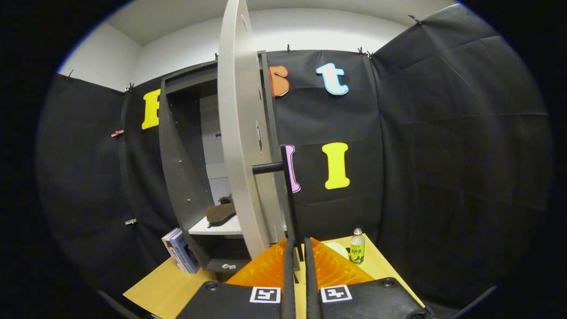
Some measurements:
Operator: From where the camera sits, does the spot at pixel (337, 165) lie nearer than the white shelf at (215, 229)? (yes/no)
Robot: No
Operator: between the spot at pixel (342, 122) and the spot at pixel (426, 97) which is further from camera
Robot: The spot at pixel (342, 122)
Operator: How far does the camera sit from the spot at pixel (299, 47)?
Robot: 101.4 cm
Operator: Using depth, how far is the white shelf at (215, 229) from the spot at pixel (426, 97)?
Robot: 112.9 cm
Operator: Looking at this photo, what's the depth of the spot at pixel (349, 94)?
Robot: 102.0 cm
